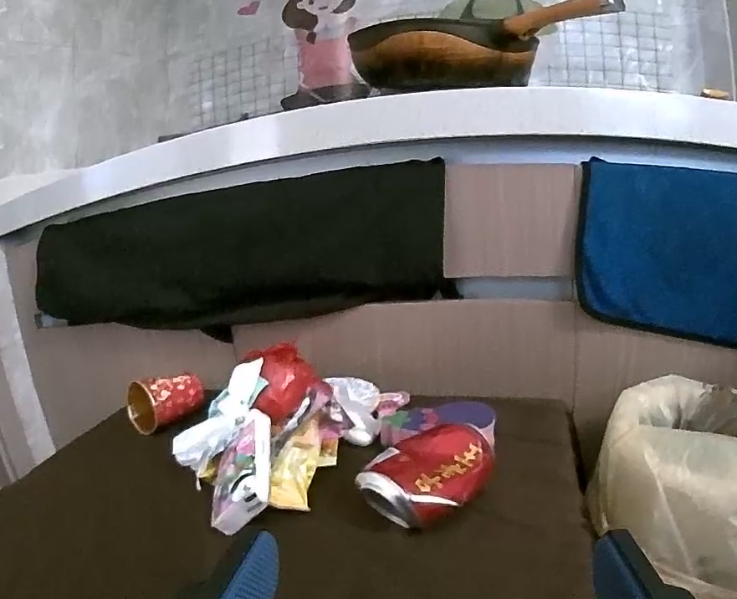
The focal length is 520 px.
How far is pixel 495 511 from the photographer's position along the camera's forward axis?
0.366 m

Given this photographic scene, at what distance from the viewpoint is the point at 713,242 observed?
47.4 cm

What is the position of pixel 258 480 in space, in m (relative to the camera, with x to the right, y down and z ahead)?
(-0.085, 0.132, 0.363)

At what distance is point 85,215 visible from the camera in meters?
0.708

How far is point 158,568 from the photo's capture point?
1.060 ft

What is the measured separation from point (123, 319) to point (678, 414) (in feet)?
2.396

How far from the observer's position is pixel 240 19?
114.2cm

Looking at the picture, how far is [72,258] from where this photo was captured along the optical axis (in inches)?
27.23

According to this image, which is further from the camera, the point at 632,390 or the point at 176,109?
the point at 176,109

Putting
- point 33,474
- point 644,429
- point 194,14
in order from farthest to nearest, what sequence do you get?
point 194,14 → point 33,474 → point 644,429

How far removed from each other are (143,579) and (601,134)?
573 mm

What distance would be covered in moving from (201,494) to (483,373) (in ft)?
1.132

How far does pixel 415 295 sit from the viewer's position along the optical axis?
0.602 meters

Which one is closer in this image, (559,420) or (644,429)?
(644,429)

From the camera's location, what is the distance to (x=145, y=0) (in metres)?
1.093

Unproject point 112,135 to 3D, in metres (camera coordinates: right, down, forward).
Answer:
(-0.598, -0.403, 1.058)

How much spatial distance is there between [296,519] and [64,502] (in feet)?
0.824

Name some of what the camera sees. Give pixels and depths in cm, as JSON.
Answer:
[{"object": "lined bin", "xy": [713, 491], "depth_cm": 30.8}, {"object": "crushed red can", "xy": [428, 474], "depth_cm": 35.3}, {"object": "brown table", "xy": [98, 566], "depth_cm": 32.4}]
